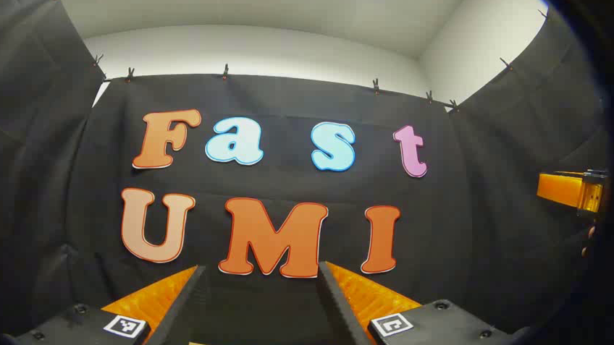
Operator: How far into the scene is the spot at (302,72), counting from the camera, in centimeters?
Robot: 192.3 cm
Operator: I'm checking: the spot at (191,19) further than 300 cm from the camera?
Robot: No
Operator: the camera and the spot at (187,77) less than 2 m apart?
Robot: Yes
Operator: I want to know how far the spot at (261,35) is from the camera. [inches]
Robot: 75.1 in
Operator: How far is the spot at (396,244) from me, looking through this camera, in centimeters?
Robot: 81.3 cm
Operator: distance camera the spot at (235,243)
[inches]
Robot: 29.0 in
